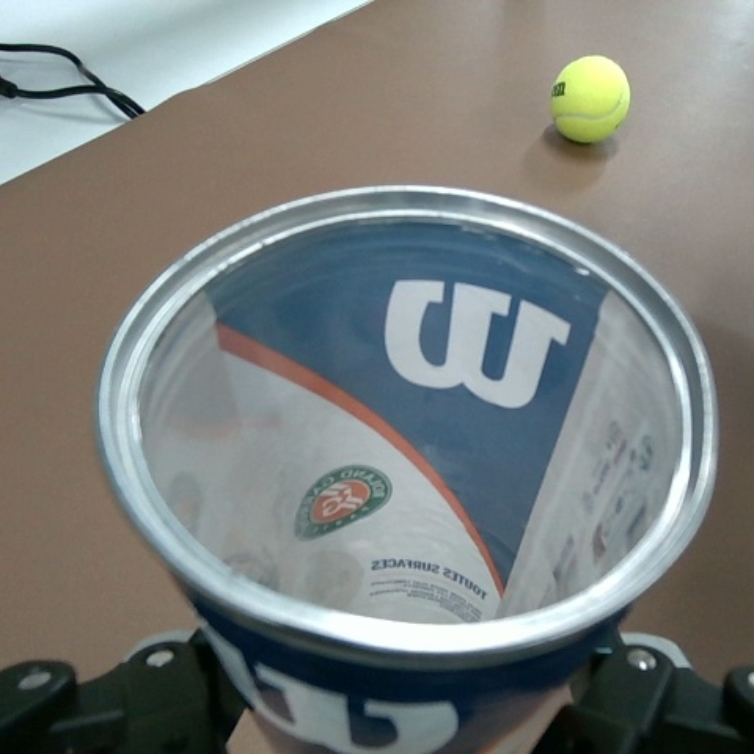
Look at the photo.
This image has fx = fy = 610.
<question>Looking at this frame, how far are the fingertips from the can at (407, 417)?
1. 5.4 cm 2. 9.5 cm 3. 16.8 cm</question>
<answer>1</answer>
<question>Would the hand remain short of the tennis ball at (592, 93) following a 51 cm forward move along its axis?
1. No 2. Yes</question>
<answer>1</answer>
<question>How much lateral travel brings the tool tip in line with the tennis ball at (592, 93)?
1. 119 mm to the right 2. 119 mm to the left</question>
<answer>1</answer>
